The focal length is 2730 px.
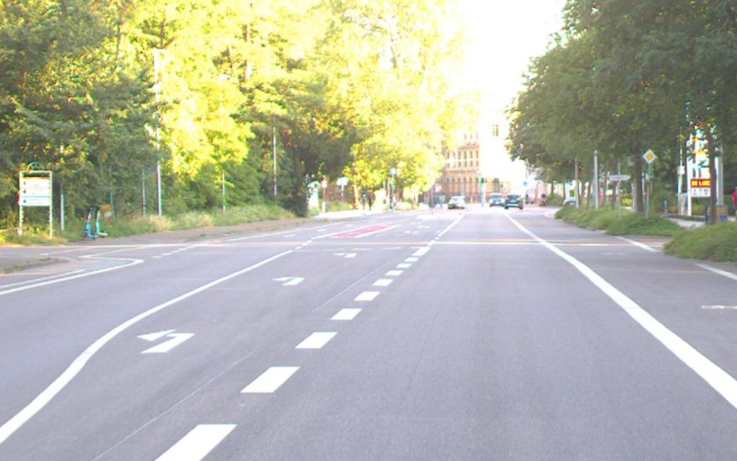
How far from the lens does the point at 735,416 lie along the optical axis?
18026 mm

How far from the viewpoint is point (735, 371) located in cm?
2247

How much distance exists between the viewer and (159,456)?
15288mm

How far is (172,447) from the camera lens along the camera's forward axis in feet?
52.4

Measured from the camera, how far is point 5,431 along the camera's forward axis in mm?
17315

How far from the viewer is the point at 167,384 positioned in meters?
21.4

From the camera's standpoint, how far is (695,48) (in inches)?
2344
